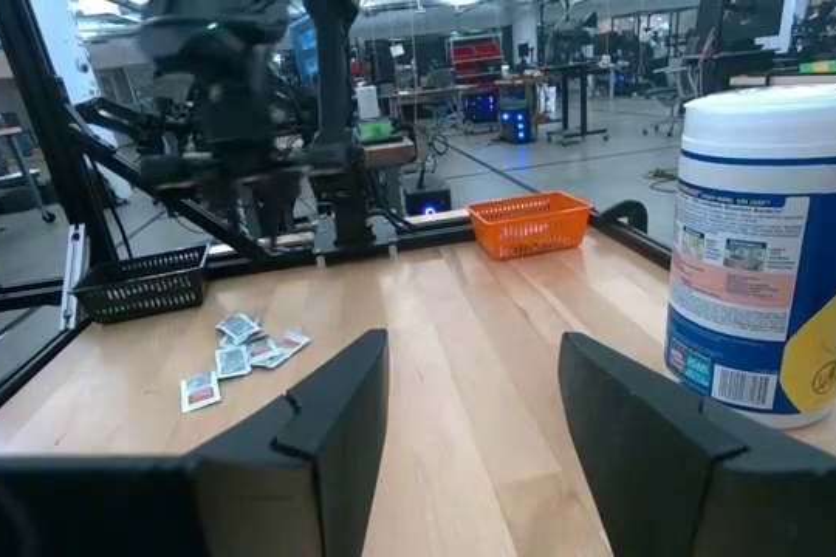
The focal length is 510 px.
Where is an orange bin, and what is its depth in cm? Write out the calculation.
Pixel: (527, 225)
Edge pixels: (476, 233), (589, 216)
Size in the image = √((589 − 476)² + (233 − 216)²) = 114 px
Physical size ≈ 15.3 cm
Distance from the camera = focal length × physical size / size in the image = 510 × 15.3 / 114 = 68.4 cm
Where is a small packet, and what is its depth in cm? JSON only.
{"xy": [200, 386], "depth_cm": 45.9}
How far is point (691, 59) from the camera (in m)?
3.148
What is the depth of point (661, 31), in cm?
436.8
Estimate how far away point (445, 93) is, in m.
4.374
